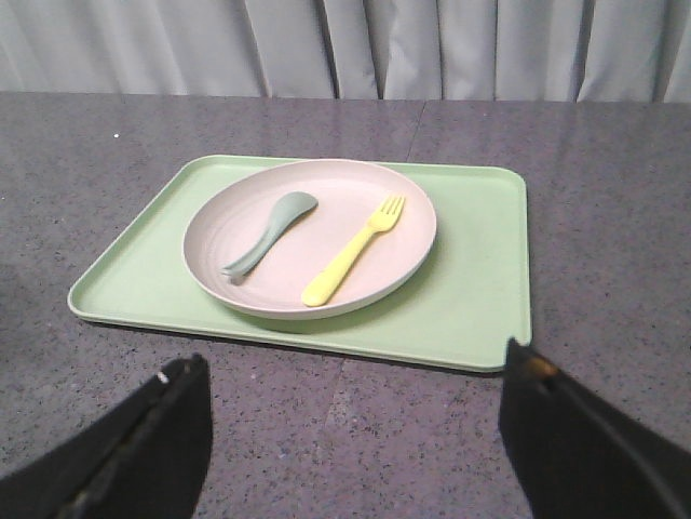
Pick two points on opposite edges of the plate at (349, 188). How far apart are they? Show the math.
Real size ≈ 21.8 cm
Edge pixels: (182, 251), (435, 228)
Apparent size = √((435 − 182)² + (251 − 228)²) = 254 px
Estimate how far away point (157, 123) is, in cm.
75.9
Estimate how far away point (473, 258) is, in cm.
46.0
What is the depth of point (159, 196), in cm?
57.2
